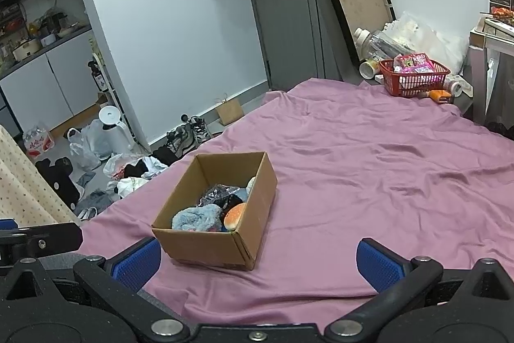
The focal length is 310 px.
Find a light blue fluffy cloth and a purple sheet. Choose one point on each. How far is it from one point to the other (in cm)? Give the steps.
Light blue fluffy cloth: pixel (193, 216), depth ≈ 49.5 cm
Purple sheet: pixel (392, 182), depth ≈ 52.2 cm
Difference in the image plane ≈ 35.7 cm
Depth difference = 52.2 - 49.5 = 2.7 cm
Distance = √(difference in the image plane² + depth difference²) = √(35.7² + 2.7²) = 35.8 cm
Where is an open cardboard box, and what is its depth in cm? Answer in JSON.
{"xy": [207, 246], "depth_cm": 43.8}
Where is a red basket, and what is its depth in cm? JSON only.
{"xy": [414, 76], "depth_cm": 74.2}
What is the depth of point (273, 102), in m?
0.85
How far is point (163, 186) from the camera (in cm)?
67.4
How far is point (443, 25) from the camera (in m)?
0.92
